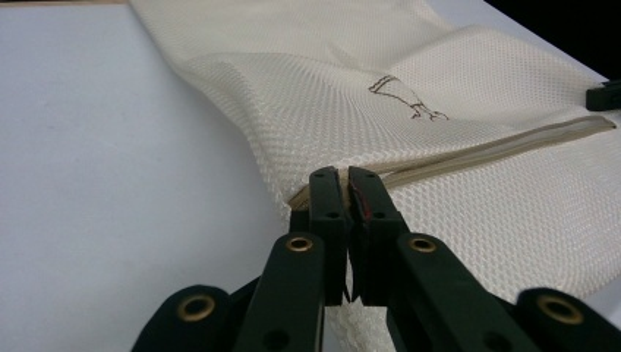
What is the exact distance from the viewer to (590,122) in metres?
0.312

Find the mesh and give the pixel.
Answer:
(441, 110)

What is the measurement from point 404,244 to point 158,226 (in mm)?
172

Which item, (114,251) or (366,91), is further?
(366,91)

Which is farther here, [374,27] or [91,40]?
[374,27]

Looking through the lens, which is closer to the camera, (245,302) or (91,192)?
(245,302)

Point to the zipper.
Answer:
(500, 143)

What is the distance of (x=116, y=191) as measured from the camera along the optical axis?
206mm

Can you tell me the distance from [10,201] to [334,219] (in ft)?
0.704

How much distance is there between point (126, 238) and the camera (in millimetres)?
190

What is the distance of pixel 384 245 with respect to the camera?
0.079 metres

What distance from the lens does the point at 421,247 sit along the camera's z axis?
7.4 centimetres

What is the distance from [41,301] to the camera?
16.2cm

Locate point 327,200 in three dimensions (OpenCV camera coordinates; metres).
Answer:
(0.005, 0.007, 0.089)

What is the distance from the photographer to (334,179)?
104mm

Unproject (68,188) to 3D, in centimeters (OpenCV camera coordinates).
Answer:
(-15.4, 0.8, 20.0)

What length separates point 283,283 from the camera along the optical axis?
0.061m

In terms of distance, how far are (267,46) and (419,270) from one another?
0.308 m

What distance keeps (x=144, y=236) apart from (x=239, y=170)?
0.076m
